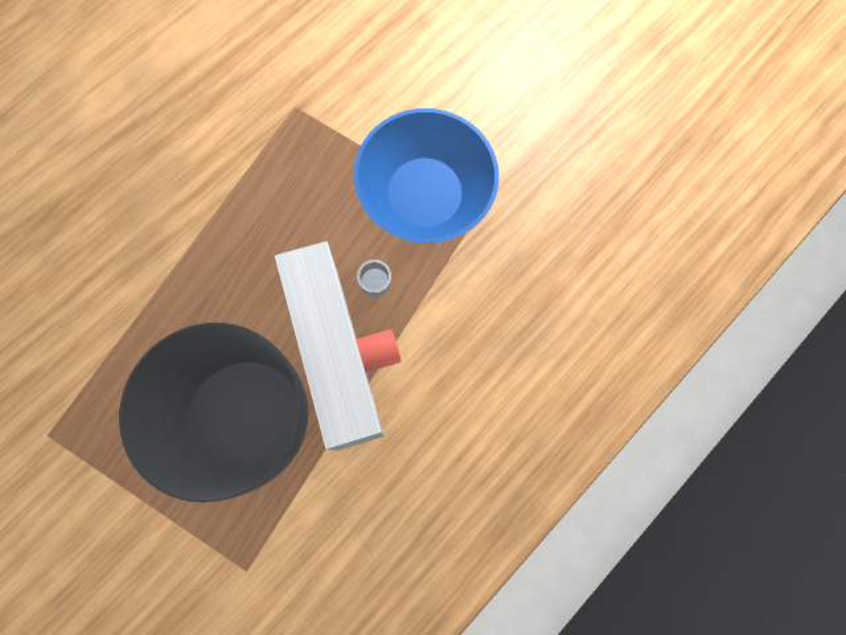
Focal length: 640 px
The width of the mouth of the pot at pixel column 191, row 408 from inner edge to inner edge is 12.3 cm.
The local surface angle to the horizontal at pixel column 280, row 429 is 0 degrees.
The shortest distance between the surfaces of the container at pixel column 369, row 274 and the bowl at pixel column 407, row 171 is 2.7 cm.
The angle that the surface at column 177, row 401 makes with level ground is 78 degrees.
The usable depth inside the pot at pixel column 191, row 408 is 10.6 cm.
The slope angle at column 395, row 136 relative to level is 57 degrees.
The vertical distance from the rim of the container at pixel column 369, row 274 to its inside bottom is 1.8 cm.
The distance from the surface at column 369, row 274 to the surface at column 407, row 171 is 10.8 cm.
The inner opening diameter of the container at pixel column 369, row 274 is 2.6 cm.
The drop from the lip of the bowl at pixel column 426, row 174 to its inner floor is 3.9 cm.
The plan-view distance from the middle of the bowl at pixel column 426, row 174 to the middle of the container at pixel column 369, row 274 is 9.9 cm.
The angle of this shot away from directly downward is 13 degrees.
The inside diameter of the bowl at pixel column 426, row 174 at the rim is 12.1 cm.
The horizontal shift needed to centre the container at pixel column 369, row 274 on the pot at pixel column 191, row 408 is 16.7 cm.
